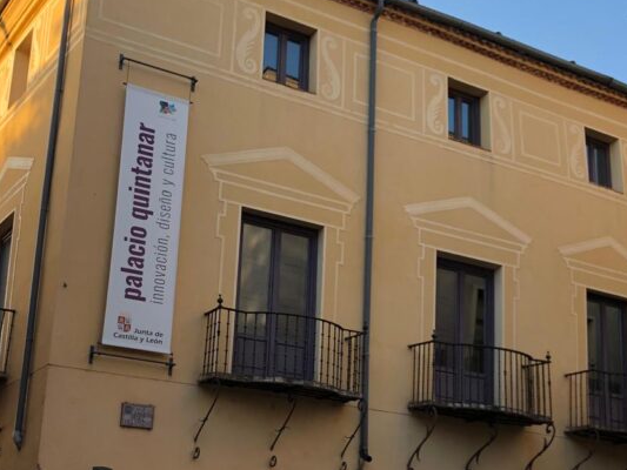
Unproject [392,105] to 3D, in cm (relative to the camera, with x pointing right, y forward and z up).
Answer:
(121, 1632, 199)

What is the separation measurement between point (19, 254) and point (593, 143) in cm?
1027

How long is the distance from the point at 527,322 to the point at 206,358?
564cm

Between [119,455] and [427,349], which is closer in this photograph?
[119,455]

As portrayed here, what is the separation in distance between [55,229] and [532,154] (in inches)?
323

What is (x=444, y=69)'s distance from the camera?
17068 mm

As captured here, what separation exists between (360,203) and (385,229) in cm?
53

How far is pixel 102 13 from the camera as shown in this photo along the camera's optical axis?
1416 centimetres

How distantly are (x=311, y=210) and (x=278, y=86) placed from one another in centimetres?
190

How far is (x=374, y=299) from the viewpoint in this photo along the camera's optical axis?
1503 centimetres

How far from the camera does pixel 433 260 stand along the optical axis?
51.9ft

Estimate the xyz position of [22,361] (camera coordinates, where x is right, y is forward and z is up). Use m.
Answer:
(-3.65, 13.23, -1.59)

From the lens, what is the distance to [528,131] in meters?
17.8

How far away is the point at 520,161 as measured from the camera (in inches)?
688

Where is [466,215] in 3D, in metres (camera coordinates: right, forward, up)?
(2.38, 16.42, 0.30)

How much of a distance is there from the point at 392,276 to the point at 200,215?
3086mm

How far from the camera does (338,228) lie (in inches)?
593

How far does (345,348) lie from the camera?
14.5 m

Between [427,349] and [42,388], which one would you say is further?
[427,349]

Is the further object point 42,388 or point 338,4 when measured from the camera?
point 338,4

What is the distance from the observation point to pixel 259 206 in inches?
571
